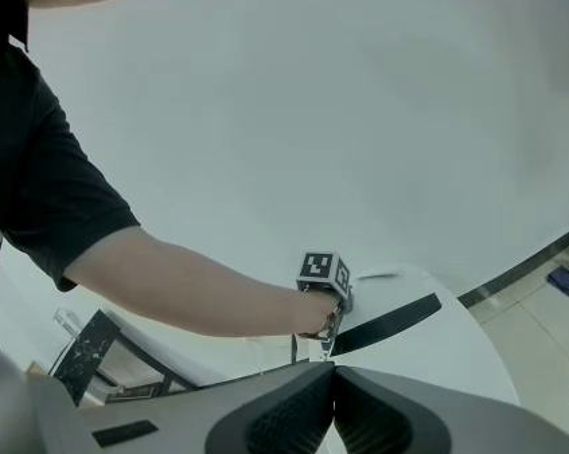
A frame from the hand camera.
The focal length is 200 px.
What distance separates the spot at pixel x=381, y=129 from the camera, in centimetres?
47.6

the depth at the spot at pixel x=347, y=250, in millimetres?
614

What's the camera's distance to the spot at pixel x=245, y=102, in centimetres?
49.6

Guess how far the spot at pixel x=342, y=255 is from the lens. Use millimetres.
622

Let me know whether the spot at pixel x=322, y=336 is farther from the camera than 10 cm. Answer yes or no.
Yes

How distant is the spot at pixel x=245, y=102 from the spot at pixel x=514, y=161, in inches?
33.6

